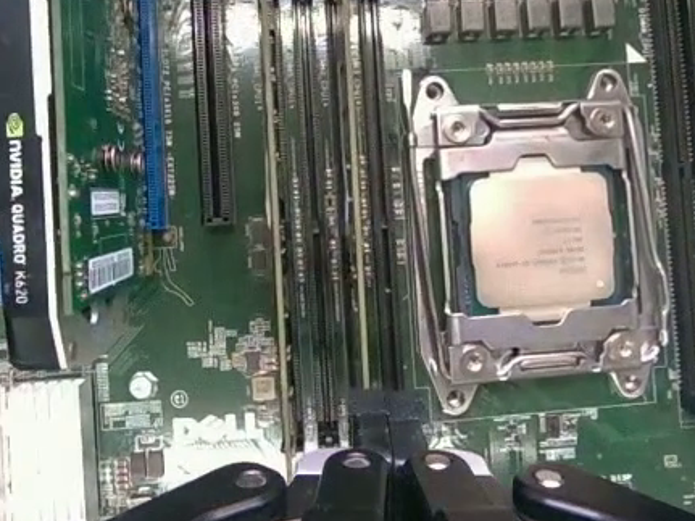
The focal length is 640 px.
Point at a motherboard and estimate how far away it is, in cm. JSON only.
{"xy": [233, 312], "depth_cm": 19.1}
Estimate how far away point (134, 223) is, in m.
0.165
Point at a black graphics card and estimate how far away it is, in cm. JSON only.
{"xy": [21, 147], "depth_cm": 12.2}
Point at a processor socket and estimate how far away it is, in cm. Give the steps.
Pixel: (537, 237)
Endpoints: (408, 245), (654, 222)
Span in the image = √((654 − 408)² + (245 − 222)²) = 247 px
True span ≈ 7.7 cm
Depth = focal length × true span / span in the image = 640 × 7.7 / 247 = 20.0 cm
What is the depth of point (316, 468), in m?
0.113
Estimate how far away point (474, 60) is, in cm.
19.9
